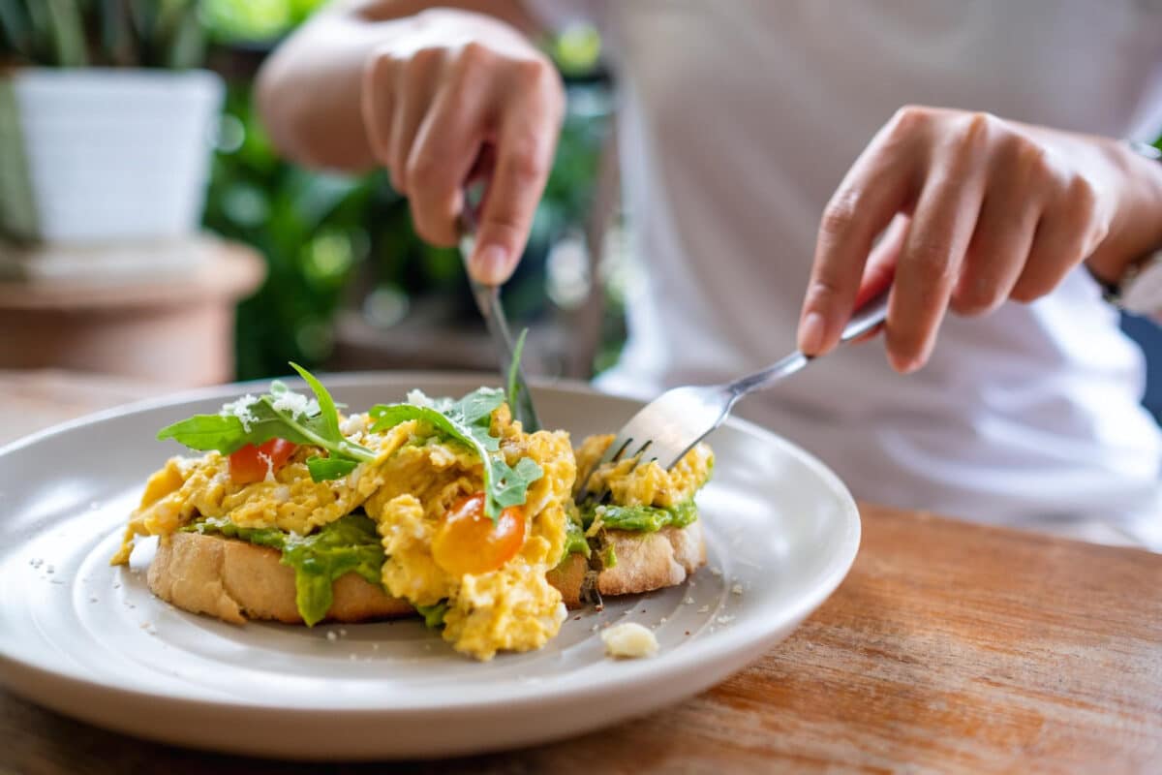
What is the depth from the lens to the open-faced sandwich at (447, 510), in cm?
38.4
